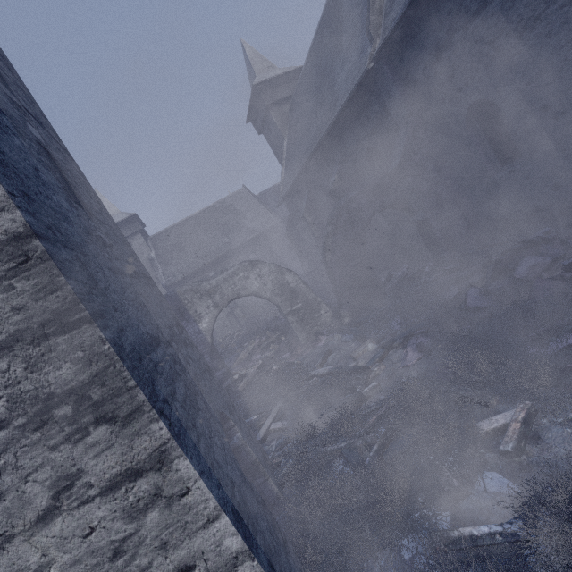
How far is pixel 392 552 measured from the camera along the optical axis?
2.94 meters

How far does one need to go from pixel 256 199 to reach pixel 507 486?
32.3 meters

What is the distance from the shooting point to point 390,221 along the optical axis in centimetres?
1283

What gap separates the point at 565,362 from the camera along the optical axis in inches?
137

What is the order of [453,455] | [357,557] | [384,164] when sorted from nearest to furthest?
[357,557], [453,455], [384,164]

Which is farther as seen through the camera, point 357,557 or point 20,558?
point 357,557

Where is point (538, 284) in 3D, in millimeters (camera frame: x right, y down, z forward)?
(4631, -25, 5246)

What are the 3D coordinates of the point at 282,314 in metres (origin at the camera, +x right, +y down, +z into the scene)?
(-0.12, 1.09, 11.05)

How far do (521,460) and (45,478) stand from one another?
14.0 ft

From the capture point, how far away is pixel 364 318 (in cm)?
947

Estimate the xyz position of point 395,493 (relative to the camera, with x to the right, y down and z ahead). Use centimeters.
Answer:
(122, 232, 319)

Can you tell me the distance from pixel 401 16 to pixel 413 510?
1100cm

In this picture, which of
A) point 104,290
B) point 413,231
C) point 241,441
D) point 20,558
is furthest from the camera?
point 413,231

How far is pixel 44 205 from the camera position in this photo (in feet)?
7.26

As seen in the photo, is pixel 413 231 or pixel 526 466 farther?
pixel 413 231

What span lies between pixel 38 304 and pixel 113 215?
109ft

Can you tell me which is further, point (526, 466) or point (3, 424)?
point (526, 466)

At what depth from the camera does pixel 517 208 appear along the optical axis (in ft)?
27.5

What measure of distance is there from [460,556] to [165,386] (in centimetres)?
304

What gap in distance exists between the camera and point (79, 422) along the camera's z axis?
1760 millimetres

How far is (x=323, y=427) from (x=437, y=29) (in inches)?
408

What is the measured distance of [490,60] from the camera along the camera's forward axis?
23.2 ft

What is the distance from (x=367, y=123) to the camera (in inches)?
431
